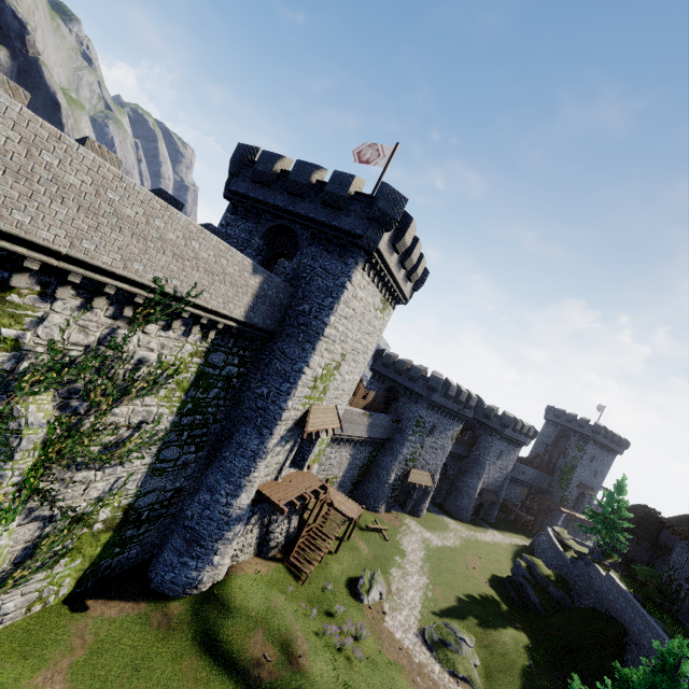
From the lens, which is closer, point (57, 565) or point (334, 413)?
point (57, 565)

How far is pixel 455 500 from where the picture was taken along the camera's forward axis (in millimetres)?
52125

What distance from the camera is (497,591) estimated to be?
115ft

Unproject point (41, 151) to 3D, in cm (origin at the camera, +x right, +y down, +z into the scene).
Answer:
(-678, -432, 770)

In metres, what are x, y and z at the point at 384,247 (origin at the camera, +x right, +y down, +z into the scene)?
(2.18, -5.27, 18.64)

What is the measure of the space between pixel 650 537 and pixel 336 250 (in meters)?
48.9

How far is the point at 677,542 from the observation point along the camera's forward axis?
118 feet

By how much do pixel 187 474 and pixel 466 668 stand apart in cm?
2178

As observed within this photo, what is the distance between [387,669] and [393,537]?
54.1 feet

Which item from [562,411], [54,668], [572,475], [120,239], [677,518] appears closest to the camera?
[120,239]

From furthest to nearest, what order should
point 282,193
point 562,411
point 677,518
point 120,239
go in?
point 562,411 > point 677,518 > point 282,193 > point 120,239

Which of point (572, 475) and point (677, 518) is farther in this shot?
point (572, 475)

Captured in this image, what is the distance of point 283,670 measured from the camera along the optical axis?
15727 mm

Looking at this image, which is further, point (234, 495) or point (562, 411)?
point (562, 411)

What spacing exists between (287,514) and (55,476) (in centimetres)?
1577

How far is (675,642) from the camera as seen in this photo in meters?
10.4

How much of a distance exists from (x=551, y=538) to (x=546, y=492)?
24639 mm

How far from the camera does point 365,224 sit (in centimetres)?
1745

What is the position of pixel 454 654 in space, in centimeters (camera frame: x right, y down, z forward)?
(730, 2048, 2280)

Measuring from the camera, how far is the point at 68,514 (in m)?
12.5

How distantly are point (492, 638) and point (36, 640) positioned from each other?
2893 cm

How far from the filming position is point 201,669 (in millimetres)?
14898

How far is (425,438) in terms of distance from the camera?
41625 millimetres
